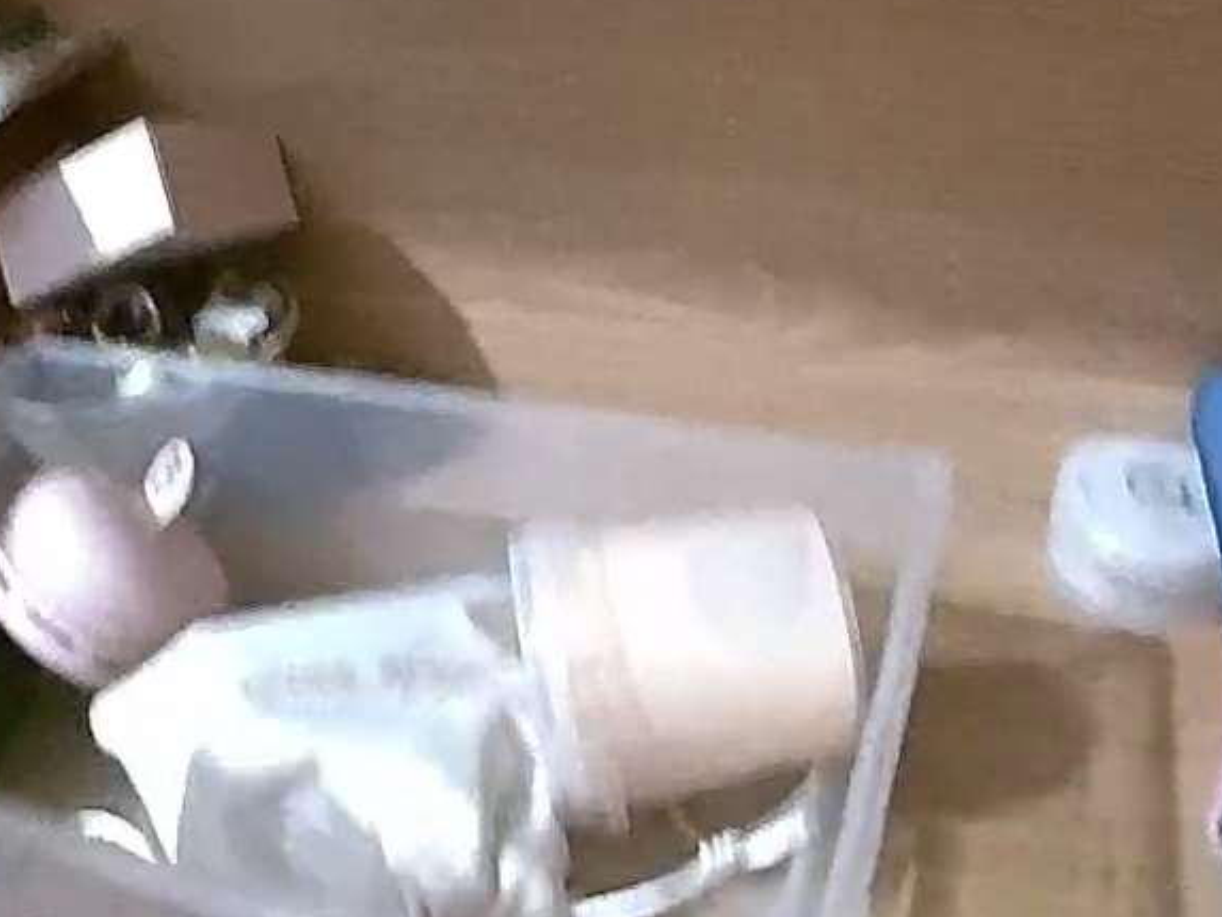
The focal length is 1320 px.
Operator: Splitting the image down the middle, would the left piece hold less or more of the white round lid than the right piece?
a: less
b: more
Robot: a
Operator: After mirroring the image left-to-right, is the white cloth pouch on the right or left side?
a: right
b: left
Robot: a
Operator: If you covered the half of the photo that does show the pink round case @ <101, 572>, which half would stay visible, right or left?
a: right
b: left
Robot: a
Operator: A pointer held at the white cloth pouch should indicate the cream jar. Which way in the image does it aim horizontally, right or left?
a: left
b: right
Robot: b
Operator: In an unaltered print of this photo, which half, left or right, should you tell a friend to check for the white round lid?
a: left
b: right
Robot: b
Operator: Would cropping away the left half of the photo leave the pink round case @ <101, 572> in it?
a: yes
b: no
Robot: b
